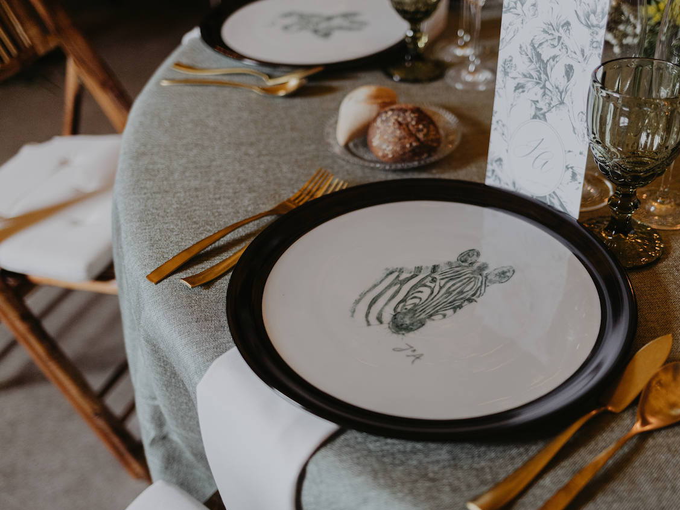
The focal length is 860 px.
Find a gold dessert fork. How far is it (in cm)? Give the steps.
Pixel: (279, 208)
Edge pixels: (146, 277), (332, 175)
Apparent size = sqrt((332 - 146)^2 + (277 - 175)^2) = 212 px
Physical size: about 19.1 cm
Distance = focal length * physical size / apparent size = 860 * 19.1 / 212 = 77.5 cm
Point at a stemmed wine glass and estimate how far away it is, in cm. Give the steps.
Pixel: (636, 143)
Edge pixels: (622, 264), (647, 59)
Apparent size = sqrt((647 - 622)^2 + (264 - 59)^2) = 207 px
Physical size: about 16.1 cm
Distance = focal length * physical size / apparent size = 860 * 16.1 / 207 = 66.9 cm
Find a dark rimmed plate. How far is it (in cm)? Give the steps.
Pixel: (429, 308)
Edge pixels: (227, 299), (635, 318)
Apparent size = sqrt((635 - 227)^2 + (318 - 299)^2) = 408 px
Physical size: about 30.6 cm
Distance = focal length * physical size / apparent size = 860 * 30.6 / 408 = 64.5 cm
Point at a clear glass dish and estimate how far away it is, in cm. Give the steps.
Pixel: (371, 161)
Edge pixels: (335, 153), (459, 133)
Apparent size = sqrt((459 - 335)^2 + (153 - 133)^2) = 126 px
Physical size: about 12.7 cm
Distance = focal length * physical size / apparent size = 860 * 12.7 / 126 = 86.7 cm
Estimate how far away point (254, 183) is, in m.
0.817
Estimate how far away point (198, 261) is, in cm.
71.9
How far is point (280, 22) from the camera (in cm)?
109.3
